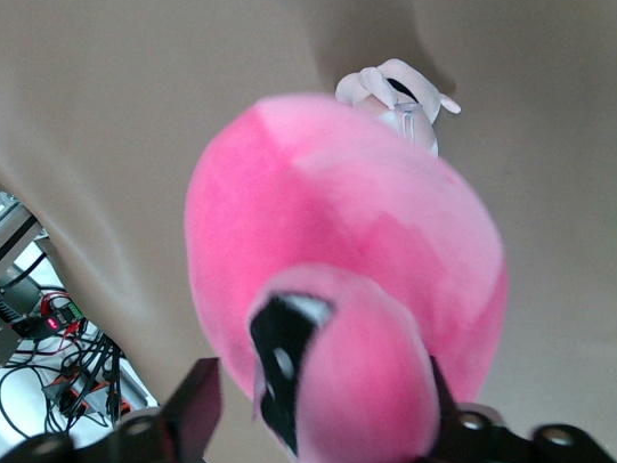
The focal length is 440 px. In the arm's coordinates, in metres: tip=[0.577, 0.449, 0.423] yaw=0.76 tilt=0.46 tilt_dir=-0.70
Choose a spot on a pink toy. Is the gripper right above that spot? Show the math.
Pink toy: pixel (346, 257)
Where the gripper would land: (311, 67)
Offset right in the image: about 0.012 m
Offset up in the image: about 0.043 m (measured parallel to the ground, though from here the point appears below the landing spot)
Image right, in the arm's axes = (cos(yaw), sin(yaw)) = (cos(0.76), sin(0.76)) = (0.725, 0.689)
Image up, in the arm's axes = (-sin(yaw), cos(yaw)) = (-0.689, 0.725)
Move = offset right * image right + offset up * image up = 0.012 * (0.725, 0.689) + 0.043 * (-0.689, 0.725) = (-0.021, 0.039) m
New position = tip + move = (0.577, 0.449) + (-0.021, 0.039) = (0.556, 0.488) m
Length of the move = sqrt((-0.021)^2 + 0.039^2) = 0.044 m
Lined up (within 0.02 m)? 0.044 >= 0.02, so no
